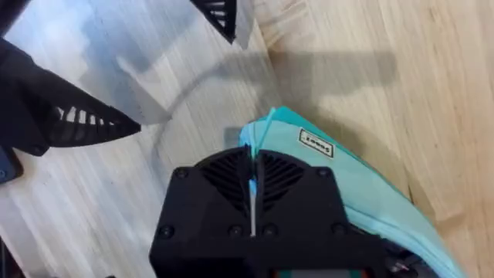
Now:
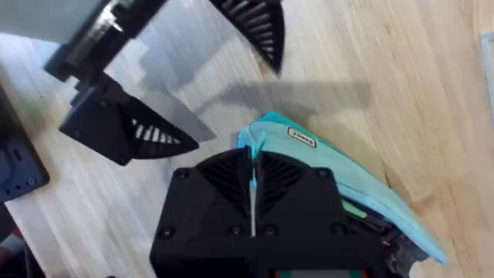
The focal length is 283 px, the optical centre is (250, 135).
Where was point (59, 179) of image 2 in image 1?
[34, 172]
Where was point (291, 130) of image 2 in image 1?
[304, 134]
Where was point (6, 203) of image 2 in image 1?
out of view
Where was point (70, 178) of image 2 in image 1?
[47, 171]
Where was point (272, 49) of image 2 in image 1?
moved
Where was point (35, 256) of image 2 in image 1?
[11, 252]
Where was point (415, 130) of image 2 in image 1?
[450, 139]
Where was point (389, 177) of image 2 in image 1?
[412, 191]
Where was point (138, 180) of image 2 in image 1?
[123, 177]
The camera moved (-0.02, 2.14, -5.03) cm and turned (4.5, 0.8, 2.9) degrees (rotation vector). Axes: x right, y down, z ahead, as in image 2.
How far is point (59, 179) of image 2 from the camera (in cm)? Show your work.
Same point in image 1: (34, 172)
Lens distortion: small
With the camera's turn undone = (34, 172) rotated by (-4.5, -0.8, -2.9) degrees = (27, 207)
Disparity in x = 27 - 59 = -32 px
Pixels from centre = 27 - 250 = -223 px
Depth = (focal length * move right - pixels from centre * move ahead) / disparity = (283 * (-0.02) - (-223) * (-5.03)) / (-32) = (-5.66 - 1121.69) / (-32) = -1127.35 / (-32) = 35.2 cm
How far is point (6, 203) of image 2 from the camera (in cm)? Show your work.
Same point in image 1: out of view, so can't triangulate
Estimated depth ~ 36.1 cm
